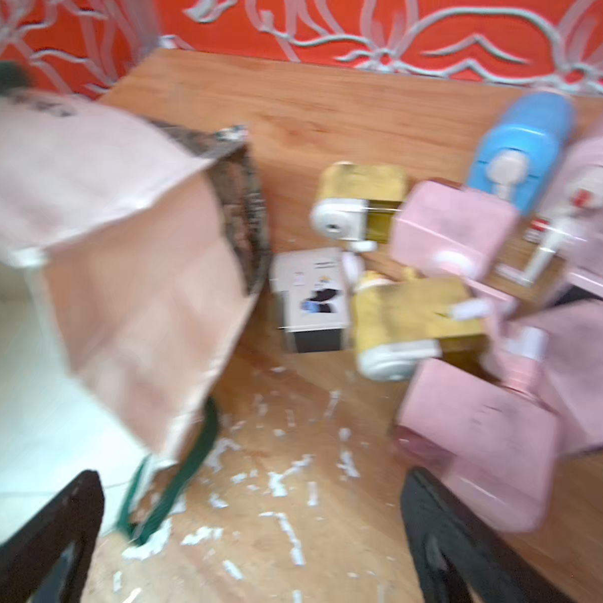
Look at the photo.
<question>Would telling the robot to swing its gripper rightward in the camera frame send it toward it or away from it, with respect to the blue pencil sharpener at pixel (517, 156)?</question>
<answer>toward it</answer>
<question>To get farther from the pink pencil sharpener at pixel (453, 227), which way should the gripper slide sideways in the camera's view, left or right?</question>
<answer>left</answer>
